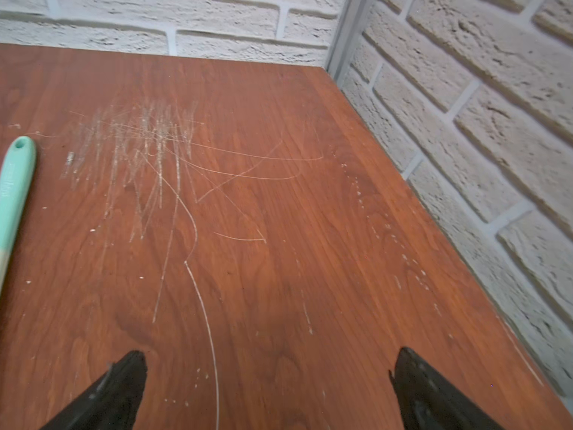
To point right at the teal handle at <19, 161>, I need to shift 0.194 meters left and 0.039 meters up.
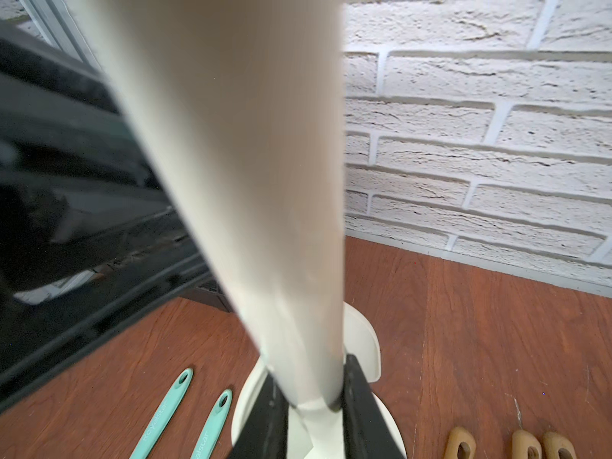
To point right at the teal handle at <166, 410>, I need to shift 0.171 meters left and 0.215 meters down.
